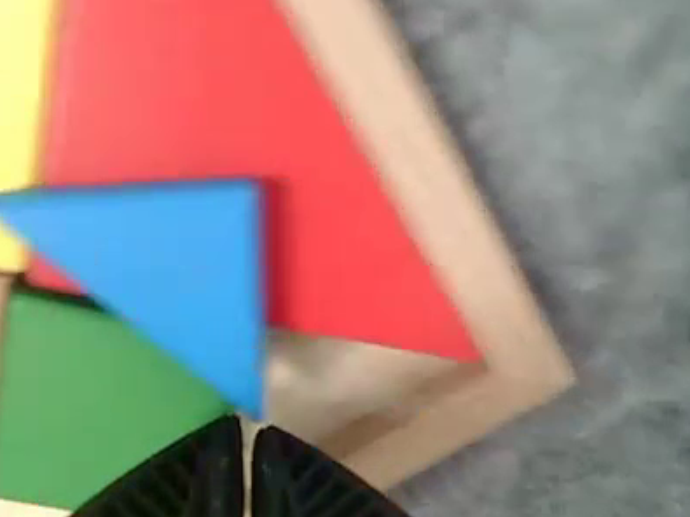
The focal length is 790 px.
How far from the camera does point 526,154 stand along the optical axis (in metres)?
0.126

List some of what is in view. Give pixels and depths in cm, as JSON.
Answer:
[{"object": "blue triangle", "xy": [168, 259], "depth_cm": 11.1}, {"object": "red triangle", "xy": [205, 96], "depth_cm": 10.9}]

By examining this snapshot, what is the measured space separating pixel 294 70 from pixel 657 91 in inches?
2.19

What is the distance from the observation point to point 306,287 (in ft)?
0.392

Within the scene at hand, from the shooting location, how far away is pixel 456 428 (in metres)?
0.129

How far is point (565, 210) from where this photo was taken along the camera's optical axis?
0.130 m

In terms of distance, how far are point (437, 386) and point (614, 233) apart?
3.7cm

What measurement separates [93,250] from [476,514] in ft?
0.283

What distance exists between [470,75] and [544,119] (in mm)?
13

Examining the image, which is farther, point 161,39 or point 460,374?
point 460,374

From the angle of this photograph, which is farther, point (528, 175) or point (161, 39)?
point (528, 175)

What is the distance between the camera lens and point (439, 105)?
122mm

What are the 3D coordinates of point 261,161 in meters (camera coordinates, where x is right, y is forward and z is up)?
(-0.012, 0.113, 0.014)

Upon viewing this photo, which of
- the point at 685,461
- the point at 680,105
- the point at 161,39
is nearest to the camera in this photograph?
the point at 161,39

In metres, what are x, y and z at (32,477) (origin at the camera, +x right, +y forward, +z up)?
(-0.050, 0.122, -0.035)

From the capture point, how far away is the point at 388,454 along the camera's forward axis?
5.12 inches

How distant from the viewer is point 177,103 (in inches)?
4.28

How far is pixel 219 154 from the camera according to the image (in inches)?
4.40
